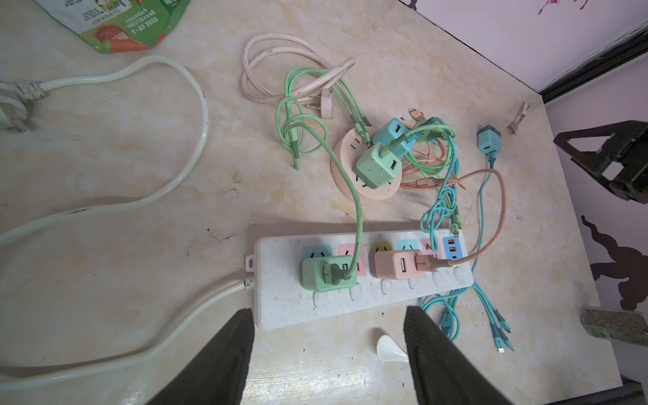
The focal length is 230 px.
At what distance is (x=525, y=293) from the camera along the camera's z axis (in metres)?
0.42

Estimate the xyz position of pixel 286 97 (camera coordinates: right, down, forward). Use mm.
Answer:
(-43, -92, 235)

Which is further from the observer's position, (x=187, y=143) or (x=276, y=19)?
(x=276, y=19)

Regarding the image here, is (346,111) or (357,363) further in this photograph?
(346,111)

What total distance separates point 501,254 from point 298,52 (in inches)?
18.83

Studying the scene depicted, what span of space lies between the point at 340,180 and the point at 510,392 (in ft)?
1.30

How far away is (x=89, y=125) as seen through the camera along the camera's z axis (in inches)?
8.31

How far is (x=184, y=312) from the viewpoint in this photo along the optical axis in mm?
205

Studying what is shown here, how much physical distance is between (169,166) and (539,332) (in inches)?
24.56

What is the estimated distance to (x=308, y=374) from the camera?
0.23m

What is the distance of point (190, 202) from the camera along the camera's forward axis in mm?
229

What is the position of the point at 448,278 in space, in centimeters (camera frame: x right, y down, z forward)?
(16.3, 11.0, 30.7)

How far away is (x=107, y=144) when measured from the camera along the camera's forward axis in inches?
8.38

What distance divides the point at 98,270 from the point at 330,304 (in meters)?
0.20

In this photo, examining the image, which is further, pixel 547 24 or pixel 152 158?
pixel 547 24

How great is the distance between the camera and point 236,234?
0.24 m

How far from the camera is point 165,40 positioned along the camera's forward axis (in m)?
0.26
